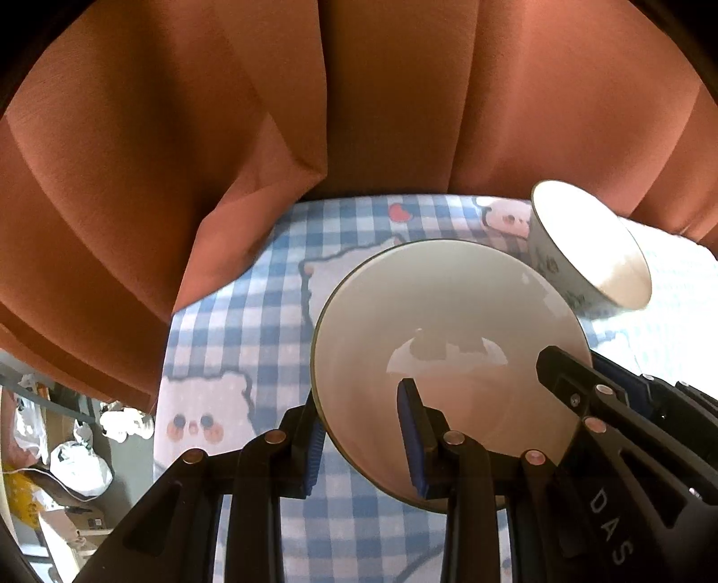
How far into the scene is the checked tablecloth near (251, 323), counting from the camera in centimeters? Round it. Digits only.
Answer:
20
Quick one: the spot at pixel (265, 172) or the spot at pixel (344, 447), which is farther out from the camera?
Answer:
spot at pixel (265, 172)
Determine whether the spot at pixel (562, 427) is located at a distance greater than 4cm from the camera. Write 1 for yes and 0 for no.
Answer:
1
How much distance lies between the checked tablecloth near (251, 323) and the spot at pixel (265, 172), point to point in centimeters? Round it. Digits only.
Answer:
12
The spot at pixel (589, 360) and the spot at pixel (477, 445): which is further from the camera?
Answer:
spot at pixel (589, 360)
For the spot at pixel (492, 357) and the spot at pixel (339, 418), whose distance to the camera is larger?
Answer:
spot at pixel (492, 357)
